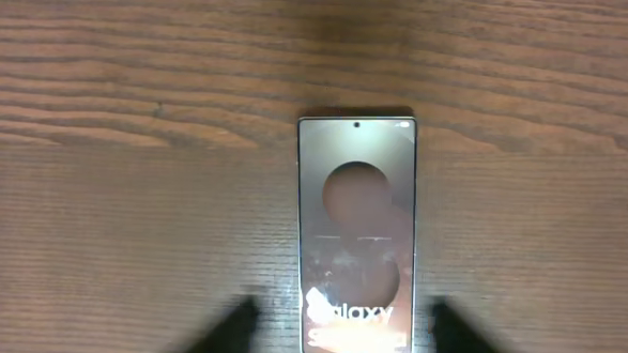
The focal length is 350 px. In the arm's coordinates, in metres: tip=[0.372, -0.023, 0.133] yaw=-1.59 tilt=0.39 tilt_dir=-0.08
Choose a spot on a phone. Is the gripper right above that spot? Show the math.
Phone: at (356, 203)
Going straight down, the gripper lands at: (338, 230)
Offset right in the image ≈ 0.013 m
Offset up in the image ≈ 0.017 m
Image right, in the arm's axes = (cos(yaw), sin(yaw)) = (cos(-1.59), sin(-1.59)) = (-0.019, -1.000)
Image up, in the arm's axes = (-sin(yaw), cos(yaw)) = (1.000, -0.019)
Move = offset right * image right + offset up * image up = 0.013 * (-0.019, -1.000) + 0.017 * (1.000, -0.019) = (0.017, -0.013) m
Goal = tip + move = (0.372, -0.023) + (0.017, -0.013) = (0.389, -0.036) m
Distance to move = sqrt(0.017^2 + (-0.013)^2) = 0.021 m
Lined up (within 0.02 m)? 0.021 >= 0.02, so no
